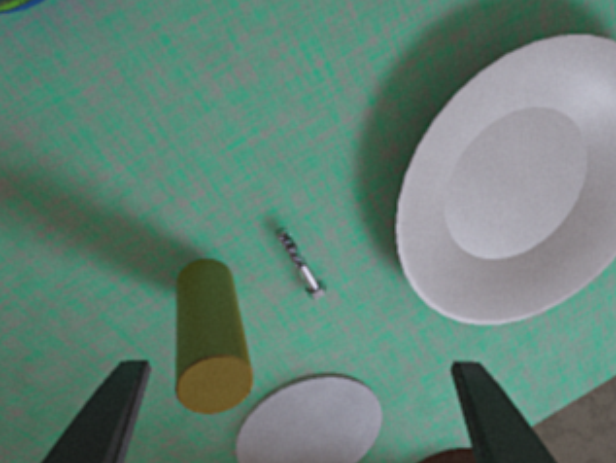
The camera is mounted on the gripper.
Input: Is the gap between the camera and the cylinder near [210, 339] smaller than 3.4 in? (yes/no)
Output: No.
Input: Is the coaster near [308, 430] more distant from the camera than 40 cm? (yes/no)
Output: No.
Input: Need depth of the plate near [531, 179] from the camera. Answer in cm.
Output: 23.0
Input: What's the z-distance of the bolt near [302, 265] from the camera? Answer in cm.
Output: 21.3
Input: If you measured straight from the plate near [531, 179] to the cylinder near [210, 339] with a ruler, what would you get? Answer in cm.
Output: 17.8
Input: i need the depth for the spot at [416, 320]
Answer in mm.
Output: 259
